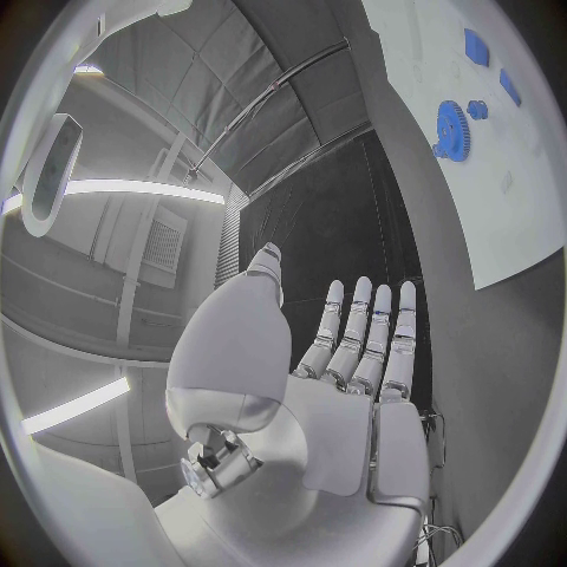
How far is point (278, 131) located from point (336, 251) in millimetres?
840

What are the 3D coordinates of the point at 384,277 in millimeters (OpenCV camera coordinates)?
(442, -26, 657)

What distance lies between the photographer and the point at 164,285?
5.138 ft

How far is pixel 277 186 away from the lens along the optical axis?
113.5 centimetres

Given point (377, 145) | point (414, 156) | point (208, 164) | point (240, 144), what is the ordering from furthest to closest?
1. point (208, 164)
2. point (240, 144)
3. point (377, 145)
4. point (414, 156)

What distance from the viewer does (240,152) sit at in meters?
1.13

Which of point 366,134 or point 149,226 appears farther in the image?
point 149,226

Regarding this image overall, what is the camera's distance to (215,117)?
864 millimetres

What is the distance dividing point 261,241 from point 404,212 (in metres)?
0.88

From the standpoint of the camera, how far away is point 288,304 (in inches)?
35.50

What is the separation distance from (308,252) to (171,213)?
1846 millimetres

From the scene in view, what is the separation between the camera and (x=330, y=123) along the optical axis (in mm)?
900

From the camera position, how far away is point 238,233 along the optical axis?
1.39 meters

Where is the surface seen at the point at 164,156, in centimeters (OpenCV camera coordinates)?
(-159.3, -133.7, 150.6)

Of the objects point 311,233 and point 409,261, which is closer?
point 409,261

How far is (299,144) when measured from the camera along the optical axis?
1.05 m

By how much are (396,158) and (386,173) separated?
37.8 centimetres
